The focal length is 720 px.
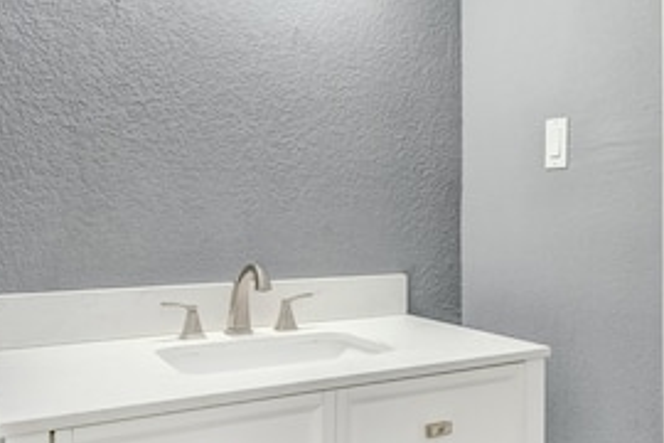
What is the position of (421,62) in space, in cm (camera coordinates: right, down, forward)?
(24, -42, 187)

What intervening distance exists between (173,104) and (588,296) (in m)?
0.99

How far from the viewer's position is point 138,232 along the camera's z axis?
161cm

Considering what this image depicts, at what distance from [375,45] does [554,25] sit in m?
0.46

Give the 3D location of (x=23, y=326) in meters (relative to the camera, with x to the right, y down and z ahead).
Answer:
(-0.59, 0.20, 1.51)

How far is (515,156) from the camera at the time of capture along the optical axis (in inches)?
67.4

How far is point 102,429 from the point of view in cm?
109

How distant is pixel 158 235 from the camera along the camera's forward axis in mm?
1627

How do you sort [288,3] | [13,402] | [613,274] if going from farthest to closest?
[288,3] > [613,274] > [13,402]

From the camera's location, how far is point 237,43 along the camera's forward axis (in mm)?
1682

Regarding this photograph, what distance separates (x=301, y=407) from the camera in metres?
1.20

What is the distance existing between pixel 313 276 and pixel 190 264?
29 centimetres

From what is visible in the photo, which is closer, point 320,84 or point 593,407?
point 593,407

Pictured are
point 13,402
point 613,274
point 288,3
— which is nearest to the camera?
point 13,402

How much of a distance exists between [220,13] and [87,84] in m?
0.33

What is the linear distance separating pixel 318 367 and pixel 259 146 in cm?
63

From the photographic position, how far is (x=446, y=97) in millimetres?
1905

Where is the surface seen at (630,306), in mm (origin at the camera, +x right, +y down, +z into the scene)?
(606, 171, 1389)

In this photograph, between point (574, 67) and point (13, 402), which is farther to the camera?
point (574, 67)

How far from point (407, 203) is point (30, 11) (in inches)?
36.7

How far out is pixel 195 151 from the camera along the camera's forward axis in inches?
65.0

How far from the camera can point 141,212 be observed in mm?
1610

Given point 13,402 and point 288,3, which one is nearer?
point 13,402
